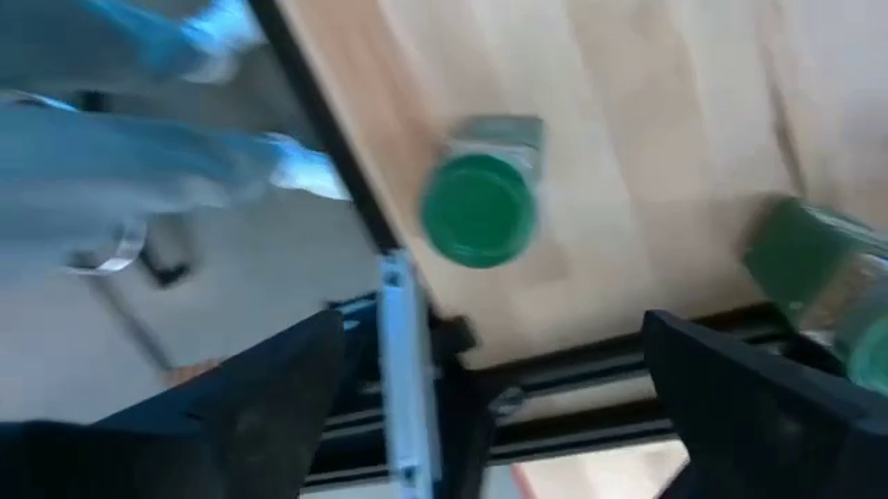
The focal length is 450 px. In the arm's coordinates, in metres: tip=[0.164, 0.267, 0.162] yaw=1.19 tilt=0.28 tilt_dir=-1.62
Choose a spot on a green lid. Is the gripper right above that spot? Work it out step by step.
Green lid: pixel (479, 205)
Spot straight below the gripper: (526, 232)
Gap right in the picture: about -0.016 m
Gap up in the picture: about 0.009 m
Picture right, in the arm's axes = (cos(yaw), sin(yaw)) = (cos(1.19), sin(1.19)) = (0.372, 0.928)
Picture up, in the arm's axes = (-sin(yaw), cos(yaw)) = (-0.928, 0.372)
Move = gap right * picture right + gap up * picture up = -0.016 * (0.372, 0.928) + 0.009 * (-0.928, 0.372) = (-0.014, -0.012) m
New position = tip + move = (0.164, 0.267) + (-0.014, -0.012) = (0.150, 0.255) m
Distance to move = sqrt((-0.014)^2 + (-0.012)^2) = 0.018 m
Lined up (within 0.02 m)? 0.018 < 0.02, so yes
